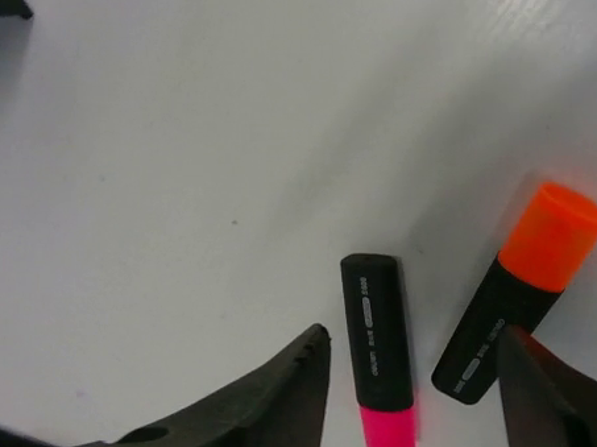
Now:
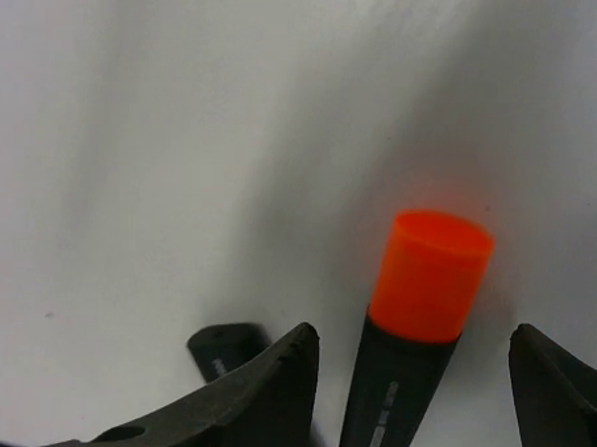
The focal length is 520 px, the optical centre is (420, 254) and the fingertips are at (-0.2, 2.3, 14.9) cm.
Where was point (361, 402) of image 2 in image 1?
[466, 335]
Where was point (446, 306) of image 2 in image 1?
[561, 262]
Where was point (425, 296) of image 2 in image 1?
[549, 248]
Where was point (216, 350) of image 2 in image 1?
[365, 269]
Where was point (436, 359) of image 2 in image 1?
[542, 305]
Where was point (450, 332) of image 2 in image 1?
[559, 284]
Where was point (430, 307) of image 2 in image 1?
[550, 259]
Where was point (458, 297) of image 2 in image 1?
[573, 257]
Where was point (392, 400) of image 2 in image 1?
[494, 335]
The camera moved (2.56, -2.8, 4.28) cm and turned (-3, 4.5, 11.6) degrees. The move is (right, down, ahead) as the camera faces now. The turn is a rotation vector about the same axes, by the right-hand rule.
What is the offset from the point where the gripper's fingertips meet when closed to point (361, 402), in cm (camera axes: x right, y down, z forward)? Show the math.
In image 1: (466, 335)
Lens distortion: small
Corrected for the turn = (466, 335) rotated by (3, -4.5, -11.6) degrees = (438, 300)
Shift in y = 300 - 402 = -102 px
Pixels from centre = 300 - 254 = 46 px
Depth = (focal length · move down - pixels from centre · move ahead) / shift = (520 · (-2.8) - 46 · 4.28) / (-102) = (-1456 - 196.88) / (-102) = -1652.88 / (-102) = 16.2 cm
Right of the camera = (x - centre x) · depth / focal length = (361 - 420) · 16.2 / 520 = -1.8 cm
Down from the camera = (y - centre y) · depth / focal length = (402 - 254) · 16.2 / 520 = 4.6 cm
Offset = (right, down, depth) - fingertips = (-1.8, 4.6, 16.2) - (-0.2, 2.3, 14.9) = (-1.6, 2.3, 1.3) cm
Is that point where the fingertips would close? no
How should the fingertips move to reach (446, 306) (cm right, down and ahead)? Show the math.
In image 1: (561, 262)
Lens distortion: small
Corrected for the turn = (561, 262) rotated by (3, -4.5, -11.6) degrees = (515, 211)
Shift in y = 211 - 306 = -95 px
Pixels from centre = 211 - 254 = -43 px
Depth = (focal length · move down - pixels from centre · move ahead) / shift = (520 · (-2.8) - (-43) · 4.28) / (-95) = (-1456 - (-184.04)) / (-95) = -1271.96 / (-95) = 13.4 cm
Right of the camera = (x - centre x) · depth / focal length = (446 - 420) · 13.4 / 520 = 0.7 cm
Down from the camera = (y - centre y) · depth / focal length = (306 - 254) · 13.4 / 520 = 1.3 cm
Offset = (right, down, depth) - fingertips = (0.7, 1.3, 13.4) - (-0.2, 2.3, 14.9) = (0.9, -1.0, -1.5) cm
Is that point where the fingertips would close? maybe
